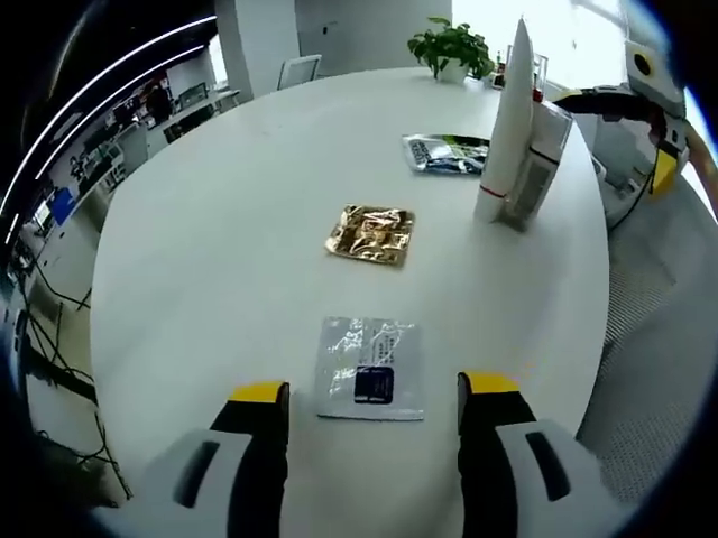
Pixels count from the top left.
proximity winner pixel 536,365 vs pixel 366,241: pixel 536,365
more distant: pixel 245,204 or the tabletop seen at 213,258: pixel 245,204
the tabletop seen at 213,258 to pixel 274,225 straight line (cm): 7
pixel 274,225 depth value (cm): 21
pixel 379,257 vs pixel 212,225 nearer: pixel 379,257
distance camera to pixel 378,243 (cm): 19
